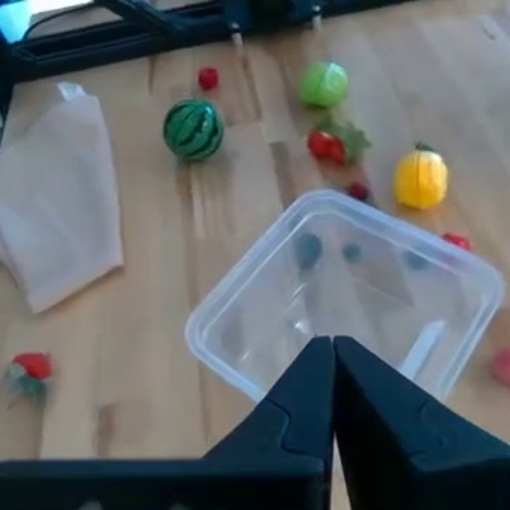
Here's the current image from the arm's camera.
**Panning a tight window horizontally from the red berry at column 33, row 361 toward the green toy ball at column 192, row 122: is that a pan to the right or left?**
right

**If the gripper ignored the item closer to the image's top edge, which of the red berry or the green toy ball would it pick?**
the red berry

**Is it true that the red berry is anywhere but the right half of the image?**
yes

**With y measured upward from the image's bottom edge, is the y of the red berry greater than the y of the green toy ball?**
no

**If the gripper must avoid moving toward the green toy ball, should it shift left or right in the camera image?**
right

